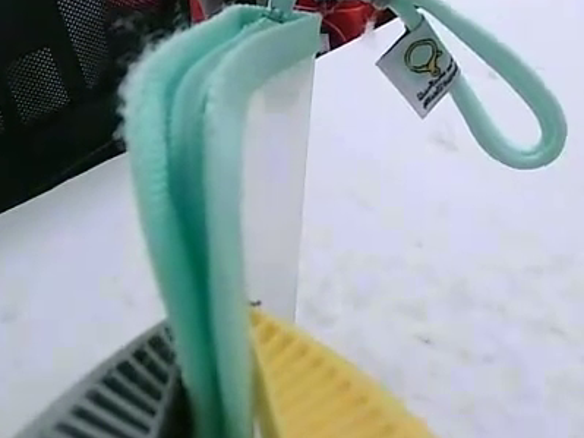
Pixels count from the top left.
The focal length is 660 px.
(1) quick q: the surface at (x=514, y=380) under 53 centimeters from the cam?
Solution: yep
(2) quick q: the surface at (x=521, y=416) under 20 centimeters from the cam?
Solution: nope
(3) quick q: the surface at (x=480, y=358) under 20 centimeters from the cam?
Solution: nope
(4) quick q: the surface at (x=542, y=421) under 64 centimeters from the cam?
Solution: yep
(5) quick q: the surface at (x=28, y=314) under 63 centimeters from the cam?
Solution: yep
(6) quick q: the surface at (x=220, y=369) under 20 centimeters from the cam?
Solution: yep
